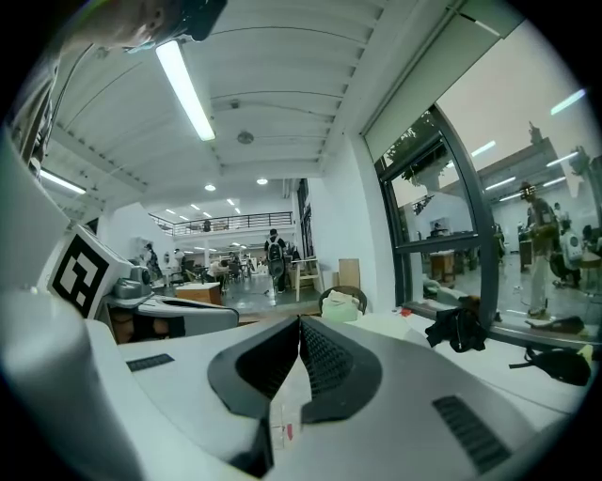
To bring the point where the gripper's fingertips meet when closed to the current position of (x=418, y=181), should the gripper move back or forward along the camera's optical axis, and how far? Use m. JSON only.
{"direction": "forward", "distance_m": 0.917}

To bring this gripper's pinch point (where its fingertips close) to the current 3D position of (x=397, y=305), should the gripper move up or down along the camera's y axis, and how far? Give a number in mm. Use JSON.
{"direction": "down", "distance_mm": 615}

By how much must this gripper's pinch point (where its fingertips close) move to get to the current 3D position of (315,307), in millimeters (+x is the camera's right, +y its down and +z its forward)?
(239, 988, 2147)

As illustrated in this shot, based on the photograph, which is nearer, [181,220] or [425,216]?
[425,216]

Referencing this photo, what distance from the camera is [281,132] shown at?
1743 mm

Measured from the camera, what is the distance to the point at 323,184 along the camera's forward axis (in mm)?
2723

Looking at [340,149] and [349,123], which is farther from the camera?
[340,149]

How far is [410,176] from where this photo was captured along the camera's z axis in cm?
109.1

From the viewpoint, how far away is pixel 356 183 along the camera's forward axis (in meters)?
1.54

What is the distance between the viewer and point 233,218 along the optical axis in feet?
17.70

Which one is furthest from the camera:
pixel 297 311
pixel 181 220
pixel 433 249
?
pixel 181 220

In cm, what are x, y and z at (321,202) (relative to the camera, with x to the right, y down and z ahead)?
(42.2, -93.1, 297.7)

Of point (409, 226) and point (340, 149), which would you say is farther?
point (340, 149)

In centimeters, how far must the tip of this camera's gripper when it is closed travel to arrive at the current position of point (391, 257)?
161.7

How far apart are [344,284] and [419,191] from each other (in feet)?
5.17

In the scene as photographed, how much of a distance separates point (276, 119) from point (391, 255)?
219.6 centimetres

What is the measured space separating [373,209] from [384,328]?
1167mm

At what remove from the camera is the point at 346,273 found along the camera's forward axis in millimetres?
2021

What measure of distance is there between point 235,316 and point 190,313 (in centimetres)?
4.8

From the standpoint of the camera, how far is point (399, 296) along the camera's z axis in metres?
1.34

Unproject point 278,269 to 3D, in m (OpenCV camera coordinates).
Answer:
(-0.532, 0.556, 3.265)

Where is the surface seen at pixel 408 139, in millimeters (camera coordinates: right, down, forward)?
(986, -979, 940)

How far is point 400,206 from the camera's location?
4.282ft

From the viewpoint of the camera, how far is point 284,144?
1991 mm

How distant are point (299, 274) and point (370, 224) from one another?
152.4cm

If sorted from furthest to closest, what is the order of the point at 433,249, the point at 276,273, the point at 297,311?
the point at 276,273, the point at 297,311, the point at 433,249

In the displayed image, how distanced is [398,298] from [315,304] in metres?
1.37
